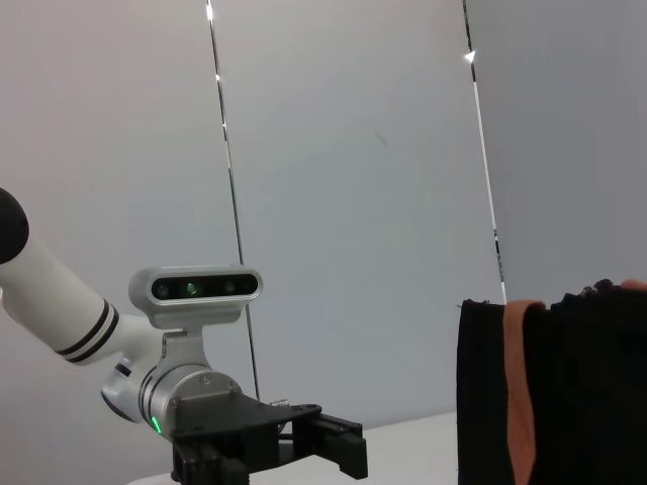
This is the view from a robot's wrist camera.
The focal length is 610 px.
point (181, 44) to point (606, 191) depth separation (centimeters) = 13.4
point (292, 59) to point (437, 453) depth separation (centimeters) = 12.6
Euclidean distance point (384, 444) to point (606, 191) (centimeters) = 44.3
